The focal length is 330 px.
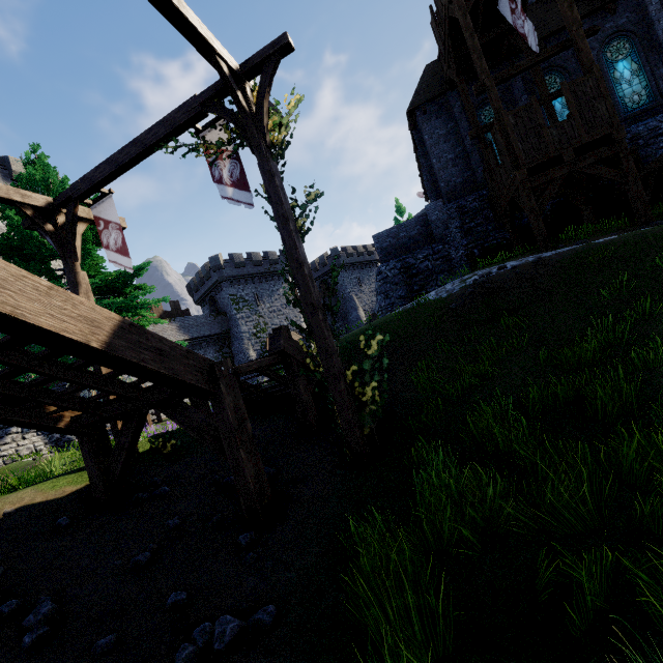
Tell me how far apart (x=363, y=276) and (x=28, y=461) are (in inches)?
1859

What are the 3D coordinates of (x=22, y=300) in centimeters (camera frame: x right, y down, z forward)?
(-290, -29, 311)

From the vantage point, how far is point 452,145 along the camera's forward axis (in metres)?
19.1

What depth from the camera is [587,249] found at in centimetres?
897

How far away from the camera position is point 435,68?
20000mm

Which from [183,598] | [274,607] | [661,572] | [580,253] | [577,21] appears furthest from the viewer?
[577,21]

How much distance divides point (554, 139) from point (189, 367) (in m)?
14.0

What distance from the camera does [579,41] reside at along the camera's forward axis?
440 inches

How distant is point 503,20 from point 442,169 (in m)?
6.55

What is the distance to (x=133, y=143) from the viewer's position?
7191 millimetres

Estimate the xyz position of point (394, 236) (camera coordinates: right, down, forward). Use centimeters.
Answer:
(373, -564, 1972)

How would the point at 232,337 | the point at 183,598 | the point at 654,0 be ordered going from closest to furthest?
the point at 183,598
the point at 654,0
the point at 232,337

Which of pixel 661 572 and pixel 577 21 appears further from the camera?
pixel 577 21

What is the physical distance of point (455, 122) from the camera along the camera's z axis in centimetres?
1897

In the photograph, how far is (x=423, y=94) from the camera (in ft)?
63.5

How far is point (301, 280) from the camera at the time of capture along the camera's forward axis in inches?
239

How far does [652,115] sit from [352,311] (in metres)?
39.8

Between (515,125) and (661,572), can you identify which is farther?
(515,125)

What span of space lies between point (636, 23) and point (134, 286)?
2595 cm

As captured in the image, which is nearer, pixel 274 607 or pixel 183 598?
pixel 274 607

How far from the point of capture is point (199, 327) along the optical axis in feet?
126

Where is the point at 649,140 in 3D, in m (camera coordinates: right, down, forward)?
(15.00, -9.03, 15.66)

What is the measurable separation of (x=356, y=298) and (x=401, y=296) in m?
36.1
